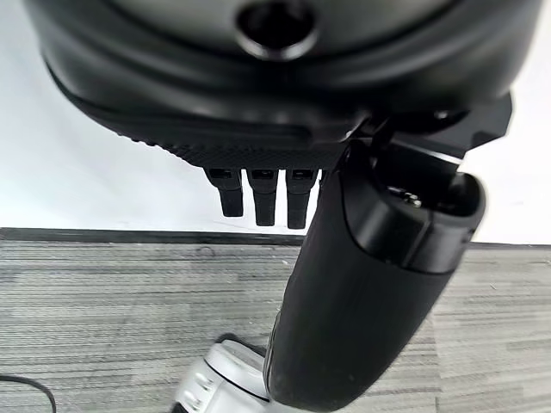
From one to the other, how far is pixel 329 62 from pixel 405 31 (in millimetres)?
11

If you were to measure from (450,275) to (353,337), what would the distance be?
2.8 centimetres

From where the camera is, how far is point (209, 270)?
56.8 cm

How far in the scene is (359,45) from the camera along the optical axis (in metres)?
0.04

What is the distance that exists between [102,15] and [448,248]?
70 millimetres

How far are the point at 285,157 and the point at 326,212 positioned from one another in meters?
0.02

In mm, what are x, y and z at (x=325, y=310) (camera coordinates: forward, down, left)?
(66, 24, -10)

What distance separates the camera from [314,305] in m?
0.07

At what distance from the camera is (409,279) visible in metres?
0.06

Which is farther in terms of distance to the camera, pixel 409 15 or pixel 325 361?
pixel 325 361

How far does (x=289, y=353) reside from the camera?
0.08m

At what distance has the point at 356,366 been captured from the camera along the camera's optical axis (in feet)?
0.23

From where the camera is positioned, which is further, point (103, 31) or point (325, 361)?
point (325, 361)

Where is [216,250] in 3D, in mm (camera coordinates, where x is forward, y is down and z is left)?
(582, 78, 160)

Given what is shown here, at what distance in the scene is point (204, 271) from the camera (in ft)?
1.86

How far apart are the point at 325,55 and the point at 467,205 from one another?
0.128 feet

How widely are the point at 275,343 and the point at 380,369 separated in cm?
3.5

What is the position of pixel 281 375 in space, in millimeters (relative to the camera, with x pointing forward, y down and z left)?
(87, 53, 2)

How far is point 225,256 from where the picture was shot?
0.58 metres

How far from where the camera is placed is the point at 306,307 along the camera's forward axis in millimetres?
71
